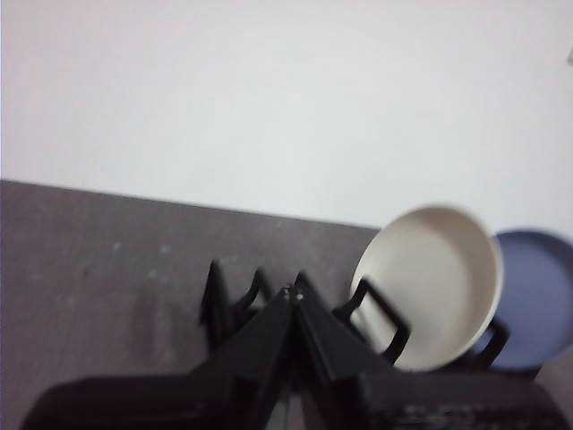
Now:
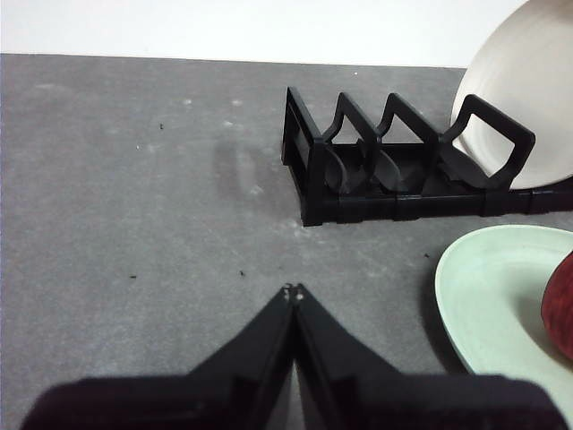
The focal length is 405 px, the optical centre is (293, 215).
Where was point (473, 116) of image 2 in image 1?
[367, 293]
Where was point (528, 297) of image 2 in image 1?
out of view
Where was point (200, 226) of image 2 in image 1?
hidden
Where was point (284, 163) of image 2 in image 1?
[200, 325]
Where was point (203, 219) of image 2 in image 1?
hidden
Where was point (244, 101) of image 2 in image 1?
[172, 249]
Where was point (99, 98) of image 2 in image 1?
[28, 236]
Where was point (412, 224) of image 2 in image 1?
hidden
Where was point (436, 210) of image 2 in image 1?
hidden
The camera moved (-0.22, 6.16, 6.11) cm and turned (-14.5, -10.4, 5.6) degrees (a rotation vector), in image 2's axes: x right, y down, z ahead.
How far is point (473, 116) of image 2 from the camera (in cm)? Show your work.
Match in image 1: (367, 293)
Lens distortion: small
Without the rotation = (367, 293) rotated by (14.5, 10.4, -5.6) degrees = (448, 179)
Shift in y = 179 − 116 = 63 px
Pixels from centre = 179 − 215 = -36 px
Depth = (focal length × move down − pixels from centre × move ahead) / shift = (405 × 6.16 − (-36) × 6.11) / 63 = (2494.8 − (-219.96)) / 63 = 2714.76 / 63 = 43.1 cm
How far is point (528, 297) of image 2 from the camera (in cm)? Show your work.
Match in image 1: out of view, so can't triangulate
Estimated depth ≈ 28.7 cm
